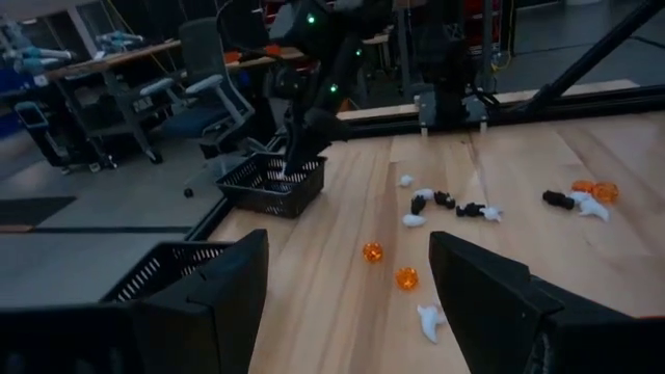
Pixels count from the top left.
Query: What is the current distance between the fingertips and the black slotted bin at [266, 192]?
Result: Approximately 15 in.
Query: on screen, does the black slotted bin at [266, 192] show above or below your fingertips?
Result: Above.
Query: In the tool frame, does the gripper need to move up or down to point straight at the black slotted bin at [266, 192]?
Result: Down.
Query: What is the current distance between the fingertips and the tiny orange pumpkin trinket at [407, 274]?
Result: Approximately 10 in.
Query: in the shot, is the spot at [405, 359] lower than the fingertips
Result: Yes.
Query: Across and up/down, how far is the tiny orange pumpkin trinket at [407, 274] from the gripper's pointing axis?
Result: Right 3 in; down 6 in.
